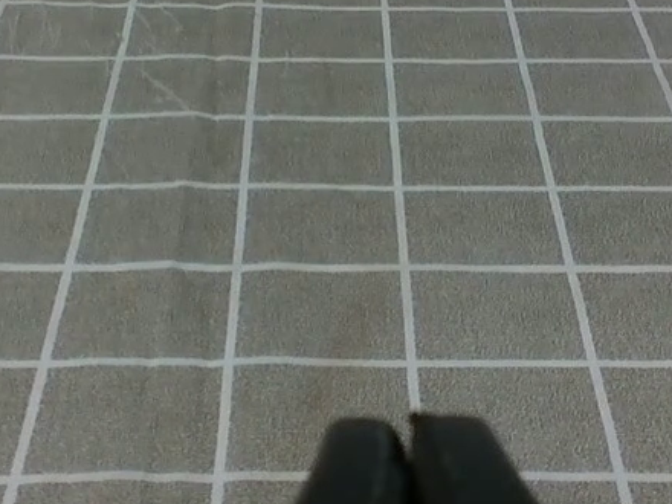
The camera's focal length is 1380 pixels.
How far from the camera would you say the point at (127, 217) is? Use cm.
41.1 cm
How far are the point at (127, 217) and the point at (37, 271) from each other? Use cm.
3.4 cm
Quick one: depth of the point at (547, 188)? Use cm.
42.8 cm
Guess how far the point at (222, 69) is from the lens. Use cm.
47.8 cm
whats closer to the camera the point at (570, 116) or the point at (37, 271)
The point at (37, 271)
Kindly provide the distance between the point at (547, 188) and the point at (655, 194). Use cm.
3.3 cm
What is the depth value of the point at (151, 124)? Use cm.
45.1 cm
